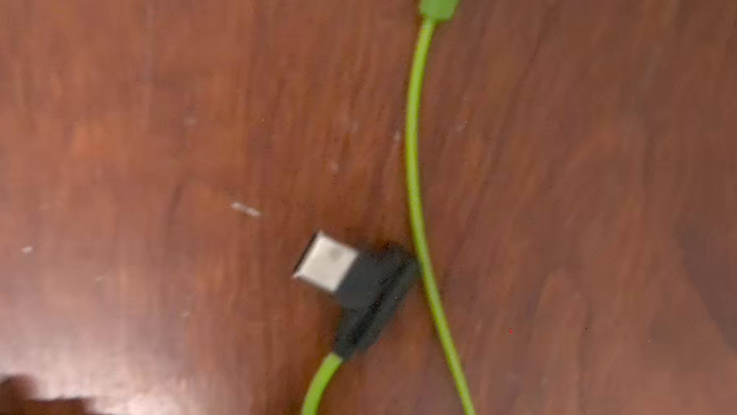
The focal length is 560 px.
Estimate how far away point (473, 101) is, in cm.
8.8
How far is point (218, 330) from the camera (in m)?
0.099
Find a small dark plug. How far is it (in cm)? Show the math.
Position in the image: (368, 280)
Opposite edges: (302, 257), (391, 316)
Span in pixels = sqrt((391 - 302)**2 + (316 - 257)**2) = 107 px
True span ~ 1.7 cm
Distance from the camera = focal length * true span / span in pixels = 560 * 1.7 / 107 = 8.9 cm
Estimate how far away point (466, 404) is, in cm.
10.3
